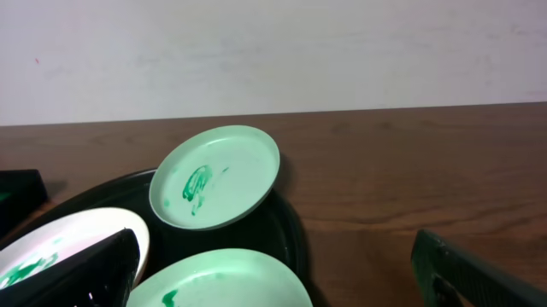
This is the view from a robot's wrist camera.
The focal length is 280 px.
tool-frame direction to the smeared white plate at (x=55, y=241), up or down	down
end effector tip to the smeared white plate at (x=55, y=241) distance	357 millimetres
